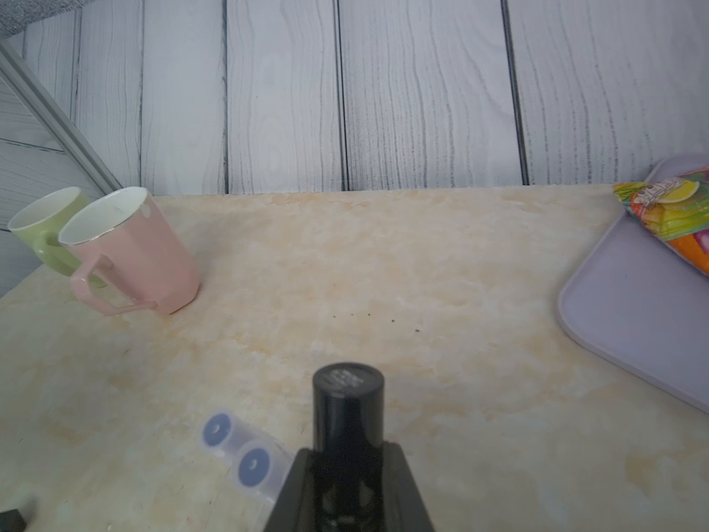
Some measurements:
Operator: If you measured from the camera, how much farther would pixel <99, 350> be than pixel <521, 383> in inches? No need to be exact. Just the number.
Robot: 4
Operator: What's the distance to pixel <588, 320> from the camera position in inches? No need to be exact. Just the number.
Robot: 9
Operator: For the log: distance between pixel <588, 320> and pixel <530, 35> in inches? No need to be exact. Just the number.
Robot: 10
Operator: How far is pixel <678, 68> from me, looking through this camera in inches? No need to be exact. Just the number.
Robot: 11
